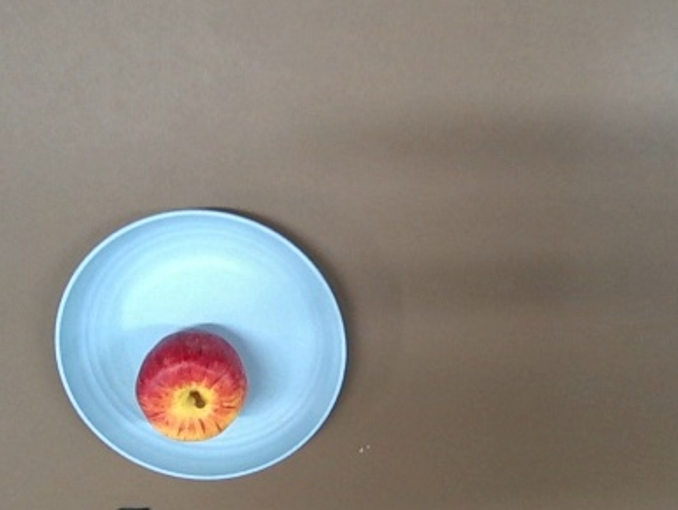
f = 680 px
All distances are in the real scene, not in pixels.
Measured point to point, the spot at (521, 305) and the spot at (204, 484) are 0.281 metres apart.
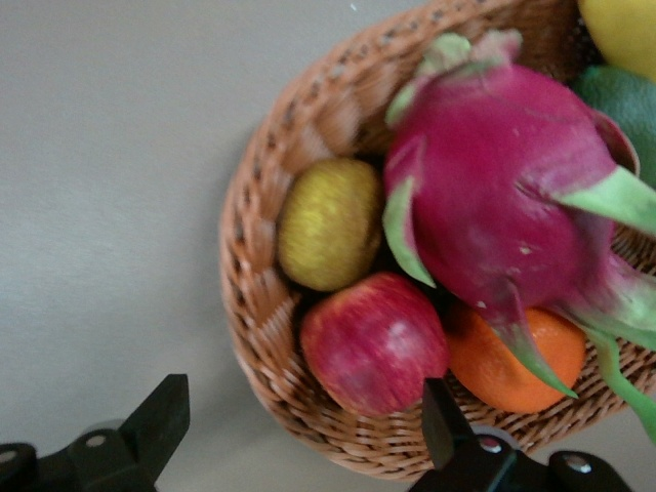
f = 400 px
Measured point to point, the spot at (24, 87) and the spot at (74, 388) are 0.174 metres apart.
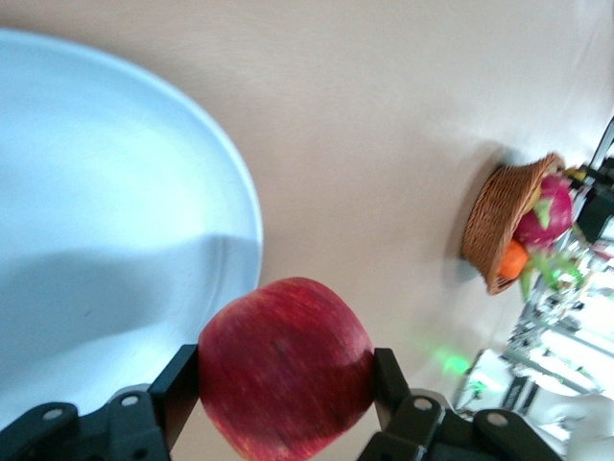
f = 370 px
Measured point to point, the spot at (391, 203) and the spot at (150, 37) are 0.262 metres apart.
